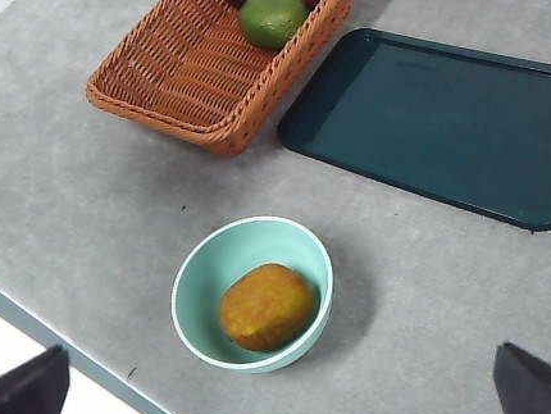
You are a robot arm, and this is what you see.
- Is the target, the bowl seen at column 209, row 278, left or right of where the fingers are? Tell me briefly.
- My answer: left.
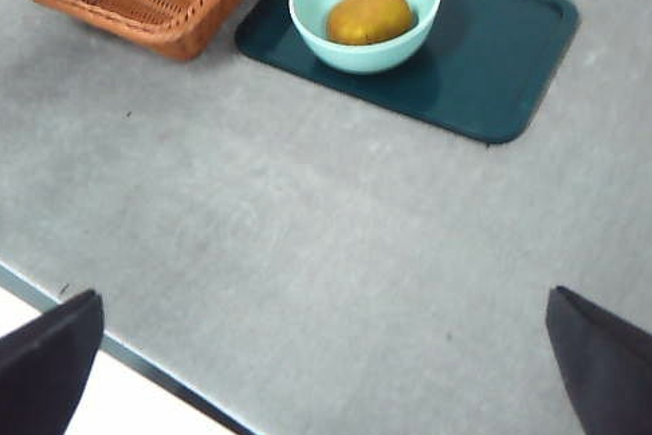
- Is the target, the dark tray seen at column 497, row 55, left or right of where the fingers are? Tell me briefly.
- My answer: right.
